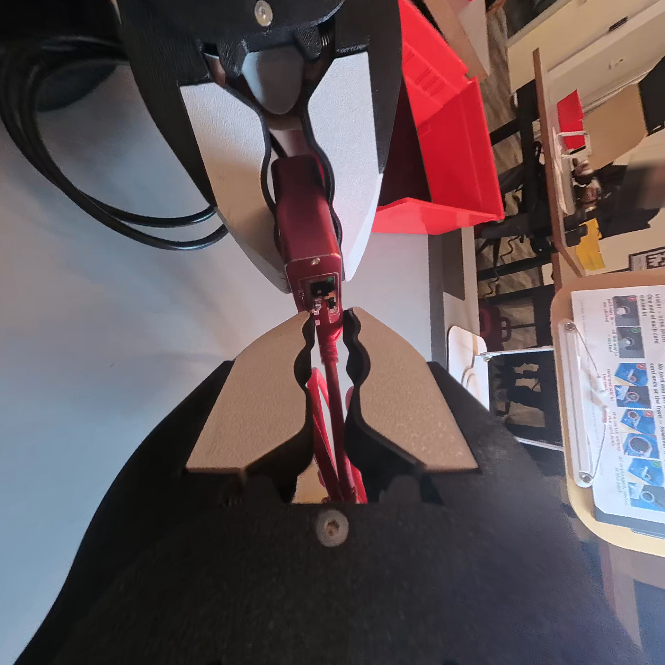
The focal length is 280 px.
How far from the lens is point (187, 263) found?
215 millimetres

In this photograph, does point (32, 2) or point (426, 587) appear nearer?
point (426, 587)

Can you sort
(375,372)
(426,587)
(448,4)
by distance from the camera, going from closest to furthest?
(426,587)
(375,372)
(448,4)

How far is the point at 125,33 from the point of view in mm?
92

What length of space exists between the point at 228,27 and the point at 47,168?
0.387ft

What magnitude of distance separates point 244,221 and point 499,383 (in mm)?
2569

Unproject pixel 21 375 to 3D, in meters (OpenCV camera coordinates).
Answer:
(-0.169, 0.023, 0.152)

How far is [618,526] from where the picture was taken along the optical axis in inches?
13.13

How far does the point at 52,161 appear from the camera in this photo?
0.139 meters

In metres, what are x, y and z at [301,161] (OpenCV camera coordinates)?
(-0.015, -0.082, 0.133)

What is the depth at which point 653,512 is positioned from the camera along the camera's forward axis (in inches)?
12.68

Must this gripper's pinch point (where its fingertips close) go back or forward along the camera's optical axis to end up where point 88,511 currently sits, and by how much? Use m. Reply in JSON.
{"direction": "forward", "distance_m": 0.019}

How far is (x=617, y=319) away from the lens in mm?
367

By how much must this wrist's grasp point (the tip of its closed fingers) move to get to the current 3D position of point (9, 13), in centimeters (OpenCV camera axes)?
(-17.3, -16.3, 0.6)

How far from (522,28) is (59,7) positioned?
683.4 centimetres

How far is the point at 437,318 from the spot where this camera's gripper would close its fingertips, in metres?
0.371

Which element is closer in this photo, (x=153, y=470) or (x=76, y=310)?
(x=153, y=470)

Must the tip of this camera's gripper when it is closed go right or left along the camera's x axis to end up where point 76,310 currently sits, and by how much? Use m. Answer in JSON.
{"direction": "left", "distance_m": 0.155}

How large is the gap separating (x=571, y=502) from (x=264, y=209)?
1.617 ft

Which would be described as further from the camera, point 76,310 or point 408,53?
point 408,53

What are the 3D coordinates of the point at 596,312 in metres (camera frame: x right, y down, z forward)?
(0.356, -0.027, 0.376)

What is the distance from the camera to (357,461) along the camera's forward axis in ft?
0.254

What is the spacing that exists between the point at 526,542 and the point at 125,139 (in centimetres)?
29.1

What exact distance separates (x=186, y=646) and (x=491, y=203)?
20.94 inches

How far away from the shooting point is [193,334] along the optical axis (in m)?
0.212

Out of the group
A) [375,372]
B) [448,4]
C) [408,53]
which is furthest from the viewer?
[448,4]

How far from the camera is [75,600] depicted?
4.4 cm
